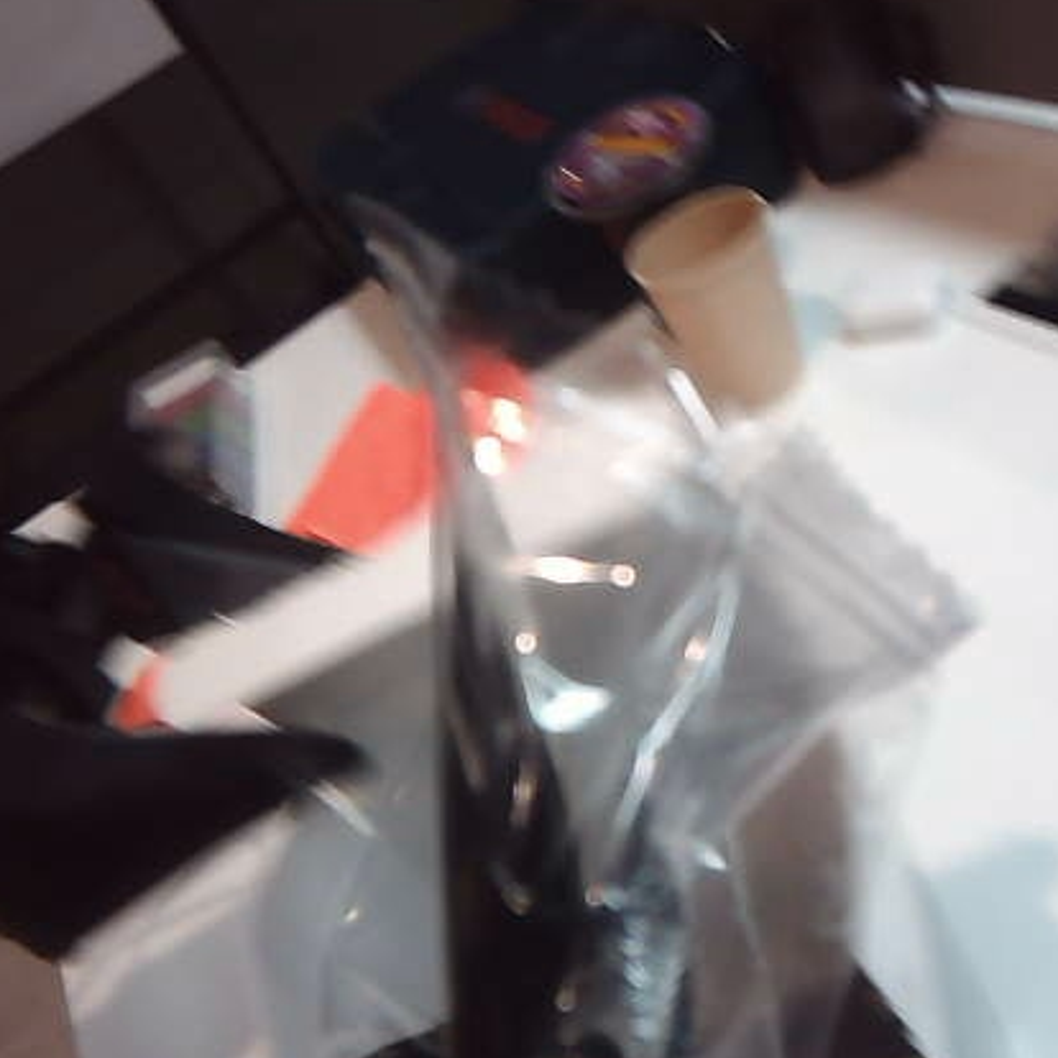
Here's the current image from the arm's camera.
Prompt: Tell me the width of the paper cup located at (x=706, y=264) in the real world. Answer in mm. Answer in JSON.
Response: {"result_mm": 62}

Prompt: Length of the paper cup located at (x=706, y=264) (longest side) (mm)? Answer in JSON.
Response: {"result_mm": 113}

